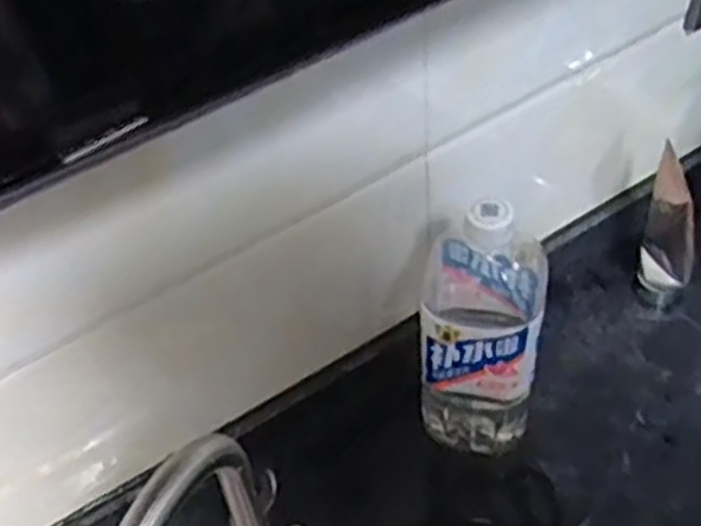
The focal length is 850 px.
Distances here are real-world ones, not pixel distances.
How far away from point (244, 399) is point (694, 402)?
0.357 m

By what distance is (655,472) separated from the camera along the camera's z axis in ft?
2.097

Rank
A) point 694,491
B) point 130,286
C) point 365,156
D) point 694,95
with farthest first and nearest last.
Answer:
point 694,95 → point 694,491 → point 365,156 → point 130,286

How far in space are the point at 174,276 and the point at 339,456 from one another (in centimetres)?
23.5

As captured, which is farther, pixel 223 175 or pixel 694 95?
pixel 694 95

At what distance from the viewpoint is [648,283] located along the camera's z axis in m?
0.751

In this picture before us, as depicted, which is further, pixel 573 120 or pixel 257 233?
pixel 573 120

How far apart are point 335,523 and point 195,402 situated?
141 mm

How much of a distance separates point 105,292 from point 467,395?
258mm

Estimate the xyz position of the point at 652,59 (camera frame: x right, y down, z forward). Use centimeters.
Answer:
(24.5, -16.5, 69.4)

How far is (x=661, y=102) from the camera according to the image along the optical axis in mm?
723

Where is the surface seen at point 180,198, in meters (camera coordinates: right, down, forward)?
(-0.099, -0.037, 0.493)

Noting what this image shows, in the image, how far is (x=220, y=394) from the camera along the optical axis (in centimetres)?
59.1

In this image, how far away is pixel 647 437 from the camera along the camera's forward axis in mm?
662

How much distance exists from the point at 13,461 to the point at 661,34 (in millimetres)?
574

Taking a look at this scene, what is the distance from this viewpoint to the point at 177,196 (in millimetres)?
491

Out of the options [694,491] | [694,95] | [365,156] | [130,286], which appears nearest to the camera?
[130,286]

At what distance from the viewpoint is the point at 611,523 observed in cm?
61.8

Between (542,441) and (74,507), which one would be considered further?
(542,441)

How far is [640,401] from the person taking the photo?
685 mm

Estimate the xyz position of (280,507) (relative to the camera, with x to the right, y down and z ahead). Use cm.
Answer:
(-5.2, 18.2, 63.3)

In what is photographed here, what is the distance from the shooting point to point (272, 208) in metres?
0.538

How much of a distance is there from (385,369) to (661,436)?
22.2 centimetres
